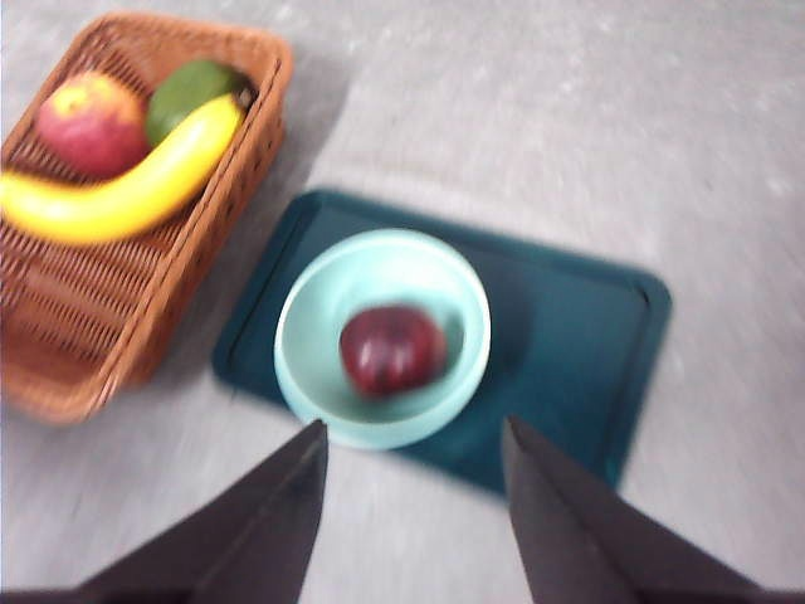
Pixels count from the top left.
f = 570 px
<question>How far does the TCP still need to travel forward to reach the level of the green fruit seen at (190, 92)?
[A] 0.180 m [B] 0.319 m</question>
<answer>B</answer>
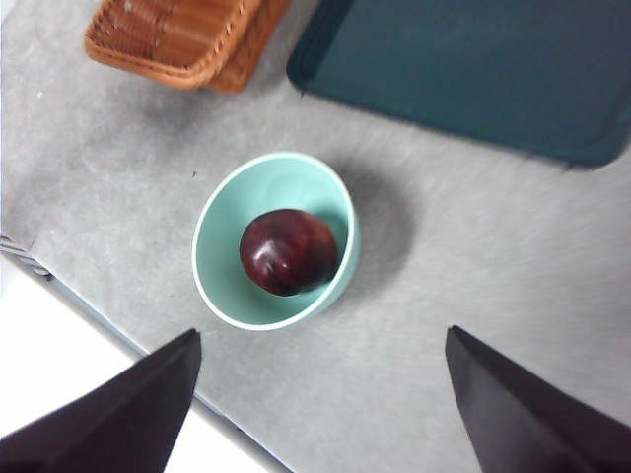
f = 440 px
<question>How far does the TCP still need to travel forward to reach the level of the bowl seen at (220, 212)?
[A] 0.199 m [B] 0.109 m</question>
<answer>A</answer>
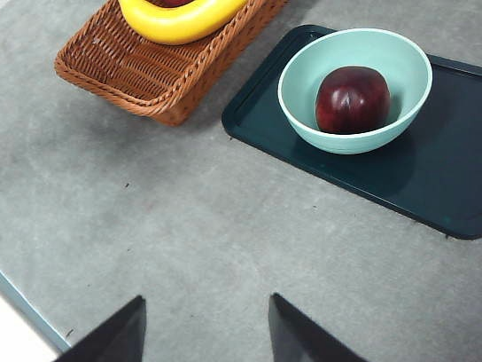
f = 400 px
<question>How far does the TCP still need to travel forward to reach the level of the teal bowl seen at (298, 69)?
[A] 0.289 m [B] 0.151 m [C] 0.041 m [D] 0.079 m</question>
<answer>A</answer>
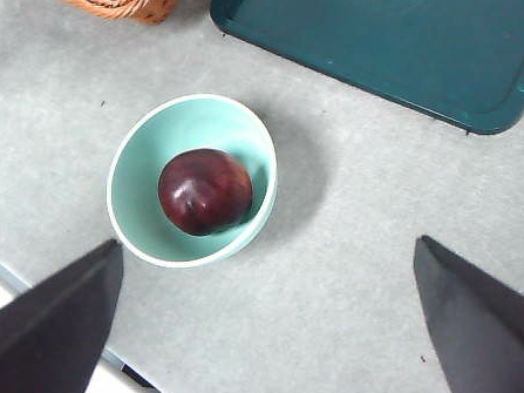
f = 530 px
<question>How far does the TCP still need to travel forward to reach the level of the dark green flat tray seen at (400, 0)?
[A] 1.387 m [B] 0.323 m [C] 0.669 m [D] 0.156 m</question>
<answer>B</answer>
